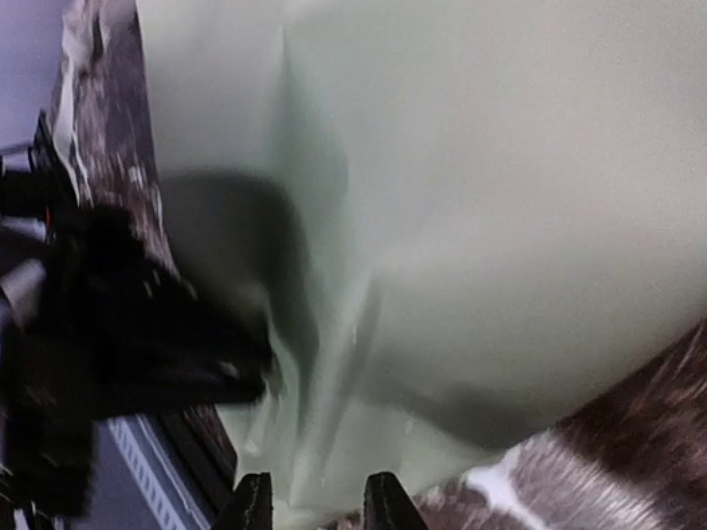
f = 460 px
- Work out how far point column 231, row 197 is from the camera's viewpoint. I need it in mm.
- 178 millimeters
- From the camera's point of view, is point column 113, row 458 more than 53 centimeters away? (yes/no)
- No
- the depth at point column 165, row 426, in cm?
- 28.0 centimeters
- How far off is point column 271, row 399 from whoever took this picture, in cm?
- 19.5 centimeters
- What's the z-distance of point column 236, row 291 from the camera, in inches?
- 7.7 inches
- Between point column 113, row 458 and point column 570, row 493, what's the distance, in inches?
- 14.5 inches
